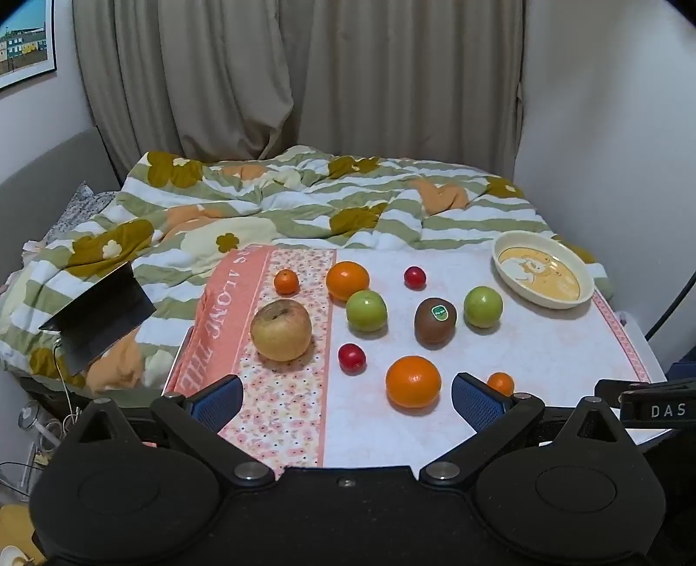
Counting the kiwi at (436, 315) and the brown apple at (281, 329), how many lie further left in the image than the brown apple at (281, 329): one or none? Answer: none
Splitting the picture with one vertical line so the brown apple at (281, 329) and the kiwi at (436, 315) land on different sides, which side gets the brown apple at (281, 329): right or left? Answer: left
